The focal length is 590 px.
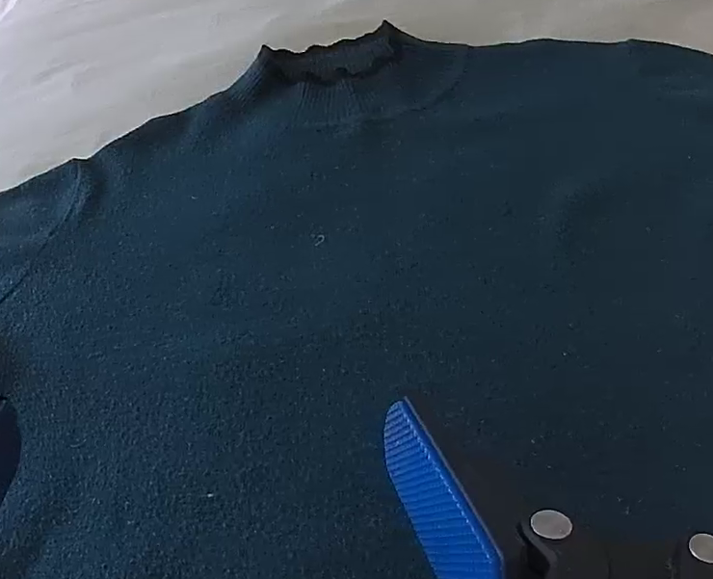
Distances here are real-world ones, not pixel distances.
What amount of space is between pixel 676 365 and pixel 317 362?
0.554 feet

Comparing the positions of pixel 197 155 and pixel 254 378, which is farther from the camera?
pixel 197 155

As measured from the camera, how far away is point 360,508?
231 millimetres

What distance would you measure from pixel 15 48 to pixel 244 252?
56.1 centimetres

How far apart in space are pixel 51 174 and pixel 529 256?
1.172 ft

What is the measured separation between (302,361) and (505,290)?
0.337 ft

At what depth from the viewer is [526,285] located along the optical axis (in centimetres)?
27.9

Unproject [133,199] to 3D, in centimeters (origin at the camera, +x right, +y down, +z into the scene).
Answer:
(-15.0, -6.1, 37.8)

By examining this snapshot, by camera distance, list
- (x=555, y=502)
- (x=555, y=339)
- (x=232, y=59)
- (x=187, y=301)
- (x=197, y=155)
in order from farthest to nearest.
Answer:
(x=232, y=59), (x=197, y=155), (x=187, y=301), (x=555, y=339), (x=555, y=502)

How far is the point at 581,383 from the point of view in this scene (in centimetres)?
24.5

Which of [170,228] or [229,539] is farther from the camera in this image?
[170,228]

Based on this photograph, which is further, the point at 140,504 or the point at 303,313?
the point at 303,313

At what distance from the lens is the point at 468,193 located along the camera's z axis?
0.324m

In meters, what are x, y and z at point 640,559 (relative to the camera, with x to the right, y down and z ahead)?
(0.046, 0.041, 0.077)

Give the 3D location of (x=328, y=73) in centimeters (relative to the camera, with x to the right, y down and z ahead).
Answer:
(-1.6, -15.8, 41.7)

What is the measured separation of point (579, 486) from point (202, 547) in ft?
0.512

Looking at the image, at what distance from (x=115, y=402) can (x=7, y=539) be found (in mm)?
92

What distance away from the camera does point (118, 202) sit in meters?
0.379

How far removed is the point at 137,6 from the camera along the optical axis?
0.608m

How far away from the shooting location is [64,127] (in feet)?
1.524

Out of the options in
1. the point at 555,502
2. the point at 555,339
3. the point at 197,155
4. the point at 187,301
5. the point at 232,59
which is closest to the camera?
the point at 555,502

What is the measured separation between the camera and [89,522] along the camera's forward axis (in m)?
0.240

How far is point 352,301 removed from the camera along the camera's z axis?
0.967 feet
